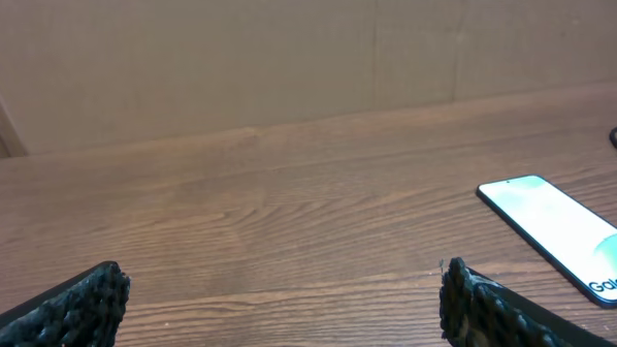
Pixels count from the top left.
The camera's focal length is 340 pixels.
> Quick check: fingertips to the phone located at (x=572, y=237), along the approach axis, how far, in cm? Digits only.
16.9
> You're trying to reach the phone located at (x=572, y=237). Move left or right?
right
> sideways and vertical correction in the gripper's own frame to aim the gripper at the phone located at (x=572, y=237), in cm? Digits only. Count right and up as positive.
25.7, -12.0
